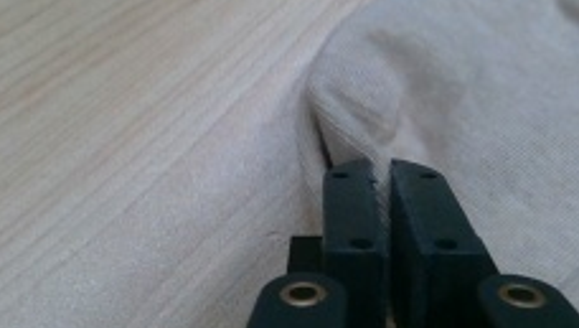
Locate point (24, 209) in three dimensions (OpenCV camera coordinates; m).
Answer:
(-0.064, 0.011, 0.136)

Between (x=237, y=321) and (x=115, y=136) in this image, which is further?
(x=115, y=136)

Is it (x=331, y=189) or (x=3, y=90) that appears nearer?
(x=331, y=189)

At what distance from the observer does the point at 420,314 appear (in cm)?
7.4

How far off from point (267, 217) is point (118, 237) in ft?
0.117

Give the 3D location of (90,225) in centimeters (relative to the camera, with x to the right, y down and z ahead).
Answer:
(-4.7, 1.5, 13.4)

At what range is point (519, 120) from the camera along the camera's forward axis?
12.2 cm

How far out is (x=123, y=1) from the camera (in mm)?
165

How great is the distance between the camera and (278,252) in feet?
0.429

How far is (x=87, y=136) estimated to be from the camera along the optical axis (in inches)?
5.72

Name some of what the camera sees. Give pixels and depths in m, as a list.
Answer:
- sock (549, 49): 0.141 m

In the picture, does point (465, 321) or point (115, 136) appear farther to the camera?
point (115, 136)

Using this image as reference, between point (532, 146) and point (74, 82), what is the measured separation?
118mm

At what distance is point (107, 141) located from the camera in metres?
0.145

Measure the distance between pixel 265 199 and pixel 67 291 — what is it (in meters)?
0.050

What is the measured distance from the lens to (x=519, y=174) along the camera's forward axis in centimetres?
11.4

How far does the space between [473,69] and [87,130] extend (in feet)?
0.323

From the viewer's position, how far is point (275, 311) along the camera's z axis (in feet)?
0.222
